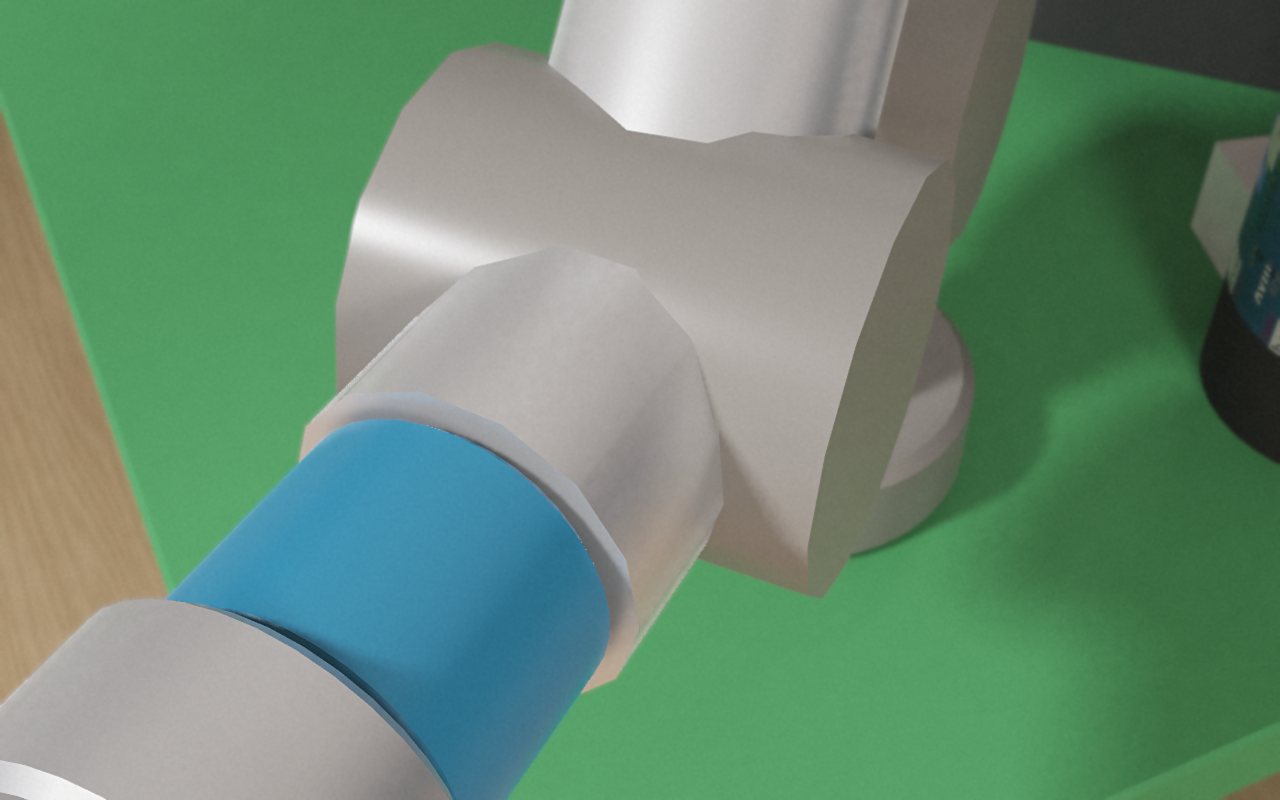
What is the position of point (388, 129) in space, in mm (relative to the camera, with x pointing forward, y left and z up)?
(668, 96, 103)

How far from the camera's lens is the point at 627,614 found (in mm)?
267

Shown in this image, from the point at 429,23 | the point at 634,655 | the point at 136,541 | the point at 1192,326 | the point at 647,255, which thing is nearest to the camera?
the point at 647,255

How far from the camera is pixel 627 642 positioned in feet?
0.890

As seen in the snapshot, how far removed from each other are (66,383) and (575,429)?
134.8 cm

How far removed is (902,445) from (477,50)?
0.229 m

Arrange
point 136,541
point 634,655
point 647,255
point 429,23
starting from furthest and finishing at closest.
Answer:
point 136,541
point 429,23
point 634,655
point 647,255

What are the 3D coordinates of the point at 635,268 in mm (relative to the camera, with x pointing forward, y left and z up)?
(285, 1, 21)

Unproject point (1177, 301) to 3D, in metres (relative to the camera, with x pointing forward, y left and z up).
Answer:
(0.602, -0.185, 0.034)

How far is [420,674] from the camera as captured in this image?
231mm

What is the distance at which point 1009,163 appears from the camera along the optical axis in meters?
0.654

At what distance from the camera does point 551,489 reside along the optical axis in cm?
25.8

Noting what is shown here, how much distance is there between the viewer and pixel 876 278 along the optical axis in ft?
0.909

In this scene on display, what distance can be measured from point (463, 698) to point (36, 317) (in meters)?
1.442

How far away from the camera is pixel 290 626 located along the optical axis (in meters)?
0.227

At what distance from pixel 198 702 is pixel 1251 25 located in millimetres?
571

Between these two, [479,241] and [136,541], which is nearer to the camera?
[479,241]

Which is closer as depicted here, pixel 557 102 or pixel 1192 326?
pixel 557 102

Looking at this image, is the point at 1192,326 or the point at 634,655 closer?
the point at 634,655

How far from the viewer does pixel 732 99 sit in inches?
11.74

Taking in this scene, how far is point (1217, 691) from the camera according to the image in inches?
19.33

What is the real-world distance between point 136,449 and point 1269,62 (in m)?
0.447

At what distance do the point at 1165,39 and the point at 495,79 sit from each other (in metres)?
0.451
